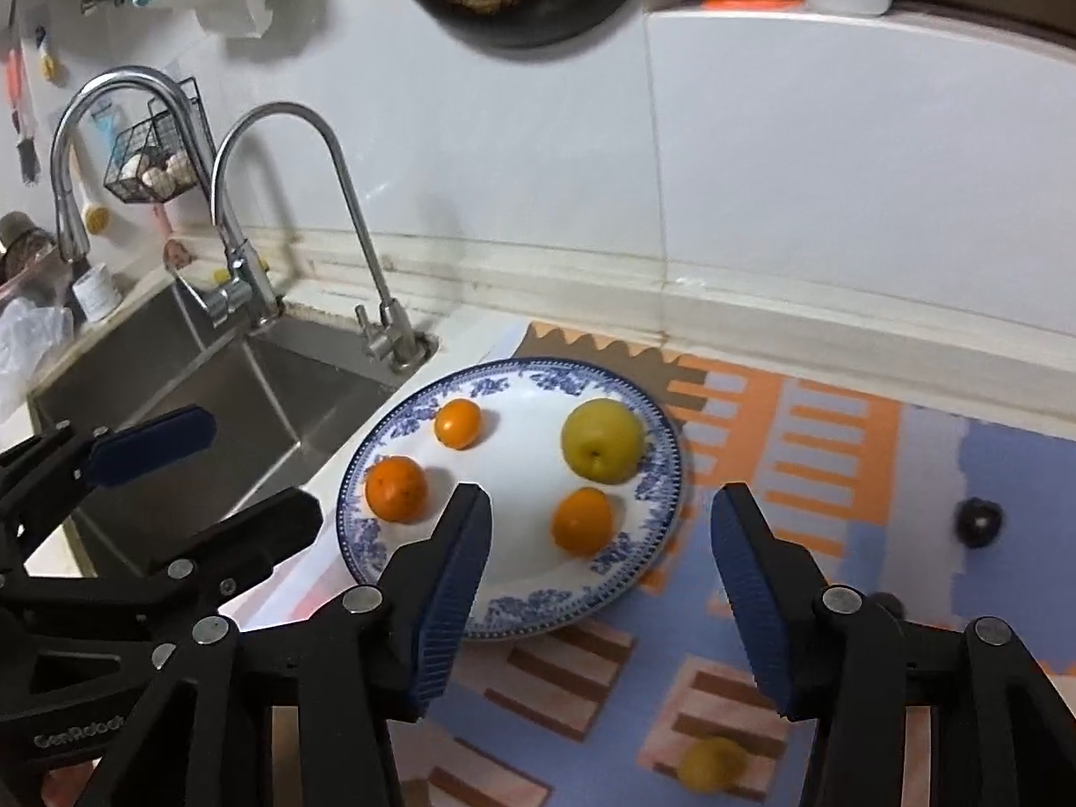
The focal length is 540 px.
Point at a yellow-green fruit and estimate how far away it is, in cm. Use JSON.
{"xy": [602, 438], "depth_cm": 30.2}
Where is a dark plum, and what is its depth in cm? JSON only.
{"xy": [977, 521], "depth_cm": 23.6}
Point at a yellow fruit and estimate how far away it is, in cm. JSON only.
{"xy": [712, 766], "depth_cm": 16.7}
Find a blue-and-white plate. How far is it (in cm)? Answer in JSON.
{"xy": [646, 528], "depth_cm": 28.2}
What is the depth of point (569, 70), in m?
0.348
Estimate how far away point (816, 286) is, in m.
0.367
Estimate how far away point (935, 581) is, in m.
0.235
